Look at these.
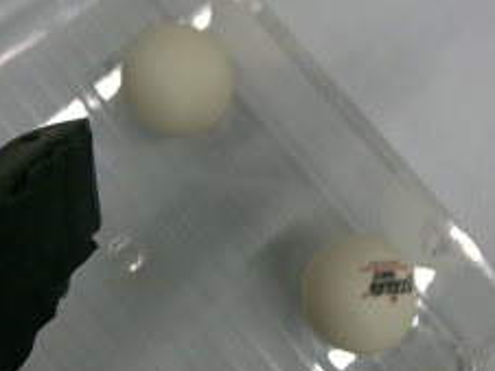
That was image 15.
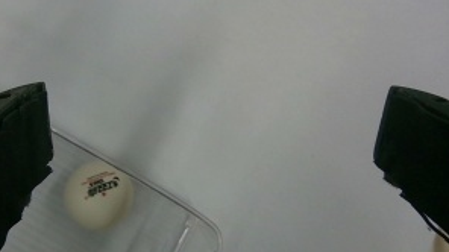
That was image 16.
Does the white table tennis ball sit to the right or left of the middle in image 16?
left
